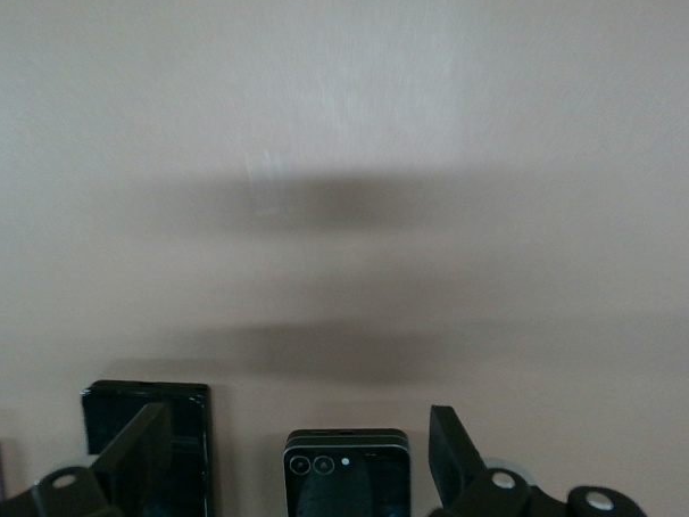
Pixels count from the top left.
Vertical direction from the gripper axis to the slab phone @ <189, 448> in wrist view: down
pre-approach fingertip alignment for the flip phone @ <348, 476>: right: 2.1 centimeters, then down: 6.9 centimeters
the slab phone @ <189, 448> offset from gripper (L/R): left: 7.0 centimeters
